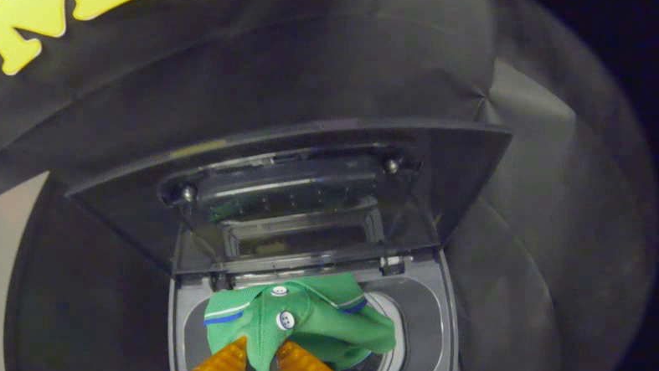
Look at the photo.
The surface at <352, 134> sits 0.166 m from the camera.
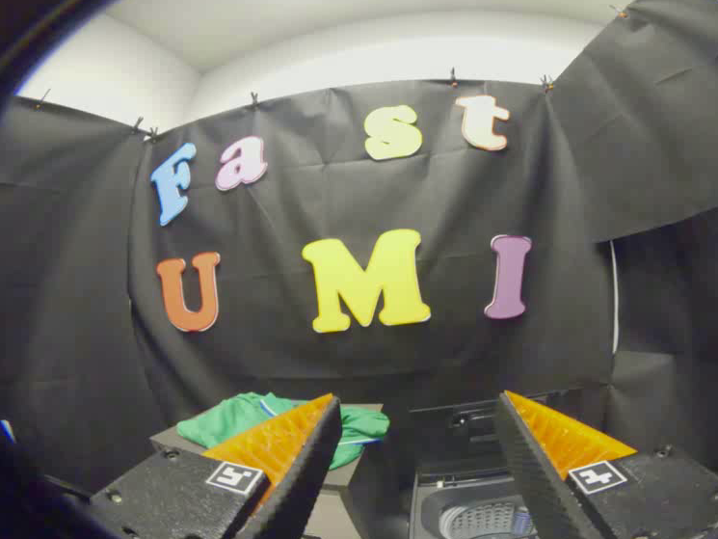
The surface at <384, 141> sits 0.918 m from the camera.
